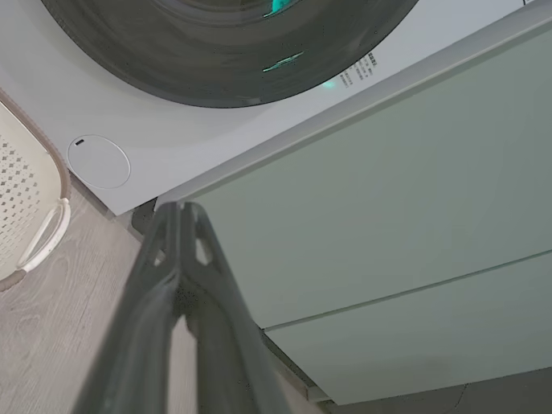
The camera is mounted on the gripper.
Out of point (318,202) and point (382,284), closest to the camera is point (318,202).
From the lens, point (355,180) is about 25.8 inches away.
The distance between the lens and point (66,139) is 23.5 inches.
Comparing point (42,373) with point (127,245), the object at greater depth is point (127,245).
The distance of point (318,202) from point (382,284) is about 9.9 inches.
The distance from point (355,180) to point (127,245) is 17.2 inches.
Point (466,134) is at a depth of 23.5 inches.
